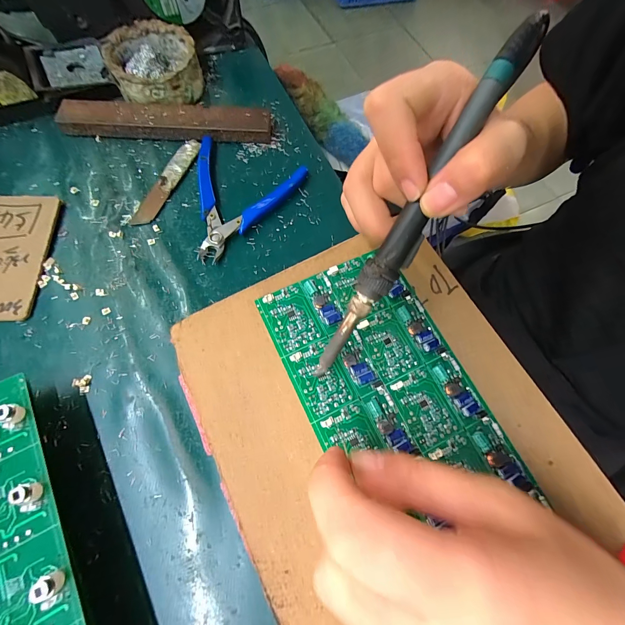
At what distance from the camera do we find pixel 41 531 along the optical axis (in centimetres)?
16.2

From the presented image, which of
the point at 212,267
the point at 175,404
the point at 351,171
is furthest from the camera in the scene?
the point at 212,267

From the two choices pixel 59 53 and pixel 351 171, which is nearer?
pixel 351 171

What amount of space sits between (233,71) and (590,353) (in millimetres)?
460

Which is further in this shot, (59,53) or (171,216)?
(59,53)

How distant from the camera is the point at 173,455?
8.22 inches

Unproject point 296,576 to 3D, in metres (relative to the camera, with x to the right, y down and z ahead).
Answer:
(-0.009, 0.149, 0.176)

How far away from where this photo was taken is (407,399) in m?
0.20

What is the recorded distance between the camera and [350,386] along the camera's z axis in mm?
200

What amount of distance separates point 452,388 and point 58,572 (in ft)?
0.77

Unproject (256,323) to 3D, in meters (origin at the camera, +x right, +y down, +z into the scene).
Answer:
(-0.040, 0.008, 0.223)

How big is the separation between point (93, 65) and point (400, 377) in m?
0.43

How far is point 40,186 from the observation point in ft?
0.92

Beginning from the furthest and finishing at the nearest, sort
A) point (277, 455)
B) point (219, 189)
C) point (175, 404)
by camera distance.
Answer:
point (219, 189)
point (175, 404)
point (277, 455)

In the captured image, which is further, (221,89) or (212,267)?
(221,89)

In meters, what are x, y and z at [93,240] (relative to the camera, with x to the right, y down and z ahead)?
(-0.187, -0.062, 0.265)

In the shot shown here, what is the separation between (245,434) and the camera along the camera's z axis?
199 mm

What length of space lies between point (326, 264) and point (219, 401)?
0.415 feet

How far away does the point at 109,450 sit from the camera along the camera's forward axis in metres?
0.21

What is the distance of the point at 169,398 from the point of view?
222mm

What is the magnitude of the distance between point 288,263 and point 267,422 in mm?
129

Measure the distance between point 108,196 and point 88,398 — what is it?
7.05 inches

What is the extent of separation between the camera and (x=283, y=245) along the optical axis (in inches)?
10.60
